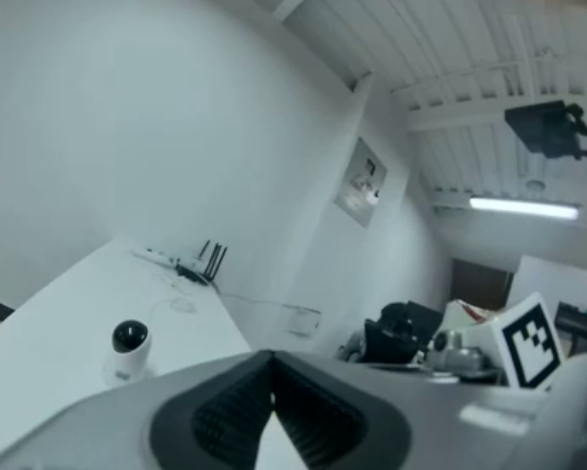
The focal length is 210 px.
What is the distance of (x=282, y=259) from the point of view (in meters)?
1.536

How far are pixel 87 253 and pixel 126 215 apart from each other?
12.53 inches

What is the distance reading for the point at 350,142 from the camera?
153.1cm

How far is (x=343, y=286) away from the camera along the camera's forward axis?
171.1 centimetres

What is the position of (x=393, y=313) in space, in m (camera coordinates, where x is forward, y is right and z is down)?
(1.610, 0.819, 0.618)

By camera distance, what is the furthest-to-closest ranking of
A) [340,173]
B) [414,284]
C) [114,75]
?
[414,284], [340,173], [114,75]

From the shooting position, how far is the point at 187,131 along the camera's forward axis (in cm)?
108.0

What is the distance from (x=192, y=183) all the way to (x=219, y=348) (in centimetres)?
97.1

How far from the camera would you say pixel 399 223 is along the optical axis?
8.062 feet

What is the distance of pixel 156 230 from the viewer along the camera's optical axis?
107.0 centimetres

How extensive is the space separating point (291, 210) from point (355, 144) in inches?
27.65

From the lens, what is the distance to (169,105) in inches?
39.02

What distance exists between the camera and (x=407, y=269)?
2.748 metres

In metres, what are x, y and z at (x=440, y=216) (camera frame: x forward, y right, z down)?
(3.293, 2.463, -0.325)

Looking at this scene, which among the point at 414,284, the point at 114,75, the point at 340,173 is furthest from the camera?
the point at 414,284

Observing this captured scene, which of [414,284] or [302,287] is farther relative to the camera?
[414,284]

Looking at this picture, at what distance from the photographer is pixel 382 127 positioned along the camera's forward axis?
5.637 feet

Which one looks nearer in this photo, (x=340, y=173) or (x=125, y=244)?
(x=125, y=244)

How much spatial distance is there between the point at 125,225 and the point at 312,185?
130.6 cm

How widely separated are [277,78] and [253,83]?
7.89 inches

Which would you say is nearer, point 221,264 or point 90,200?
point 90,200

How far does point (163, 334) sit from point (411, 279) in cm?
318.6

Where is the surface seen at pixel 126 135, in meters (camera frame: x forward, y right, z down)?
(0.890, -0.880, -0.559)
